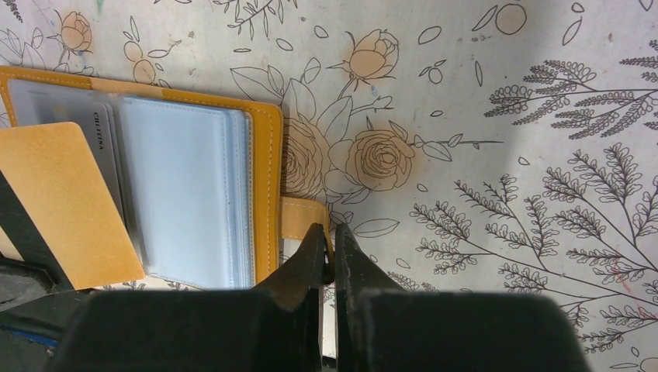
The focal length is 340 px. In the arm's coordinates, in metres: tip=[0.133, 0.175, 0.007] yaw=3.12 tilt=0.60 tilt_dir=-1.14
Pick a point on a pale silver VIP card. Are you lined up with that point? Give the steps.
Pale silver VIP card: at (46, 104)
Going straight down, the gripper lands at: (332, 227)
Gap right in the image ≈ -0.140 m
Gap up in the image ≈ 0.053 m
Image right, in the arm's axes = (cos(yaw), sin(yaw)) = (cos(3.12), sin(3.12)) = (-1.000, 0.022)
Image up, in the arm's axes = (-sin(yaw), cos(yaw)) = (-0.022, -1.000)
Move = gap right × image right + gap up × image up = -0.140 × (-1.000, 0.022) + 0.053 × (-0.022, -1.000) = (0.139, -0.056) m
Goal = tip + move = (0.133, 0.175) + (0.139, -0.056) = (0.272, 0.119) m
Length of the move = √(0.139² + (-0.056)²) = 0.150 m
Lined up (within 0.02 m)? 0.150 ≥ 0.02, so no
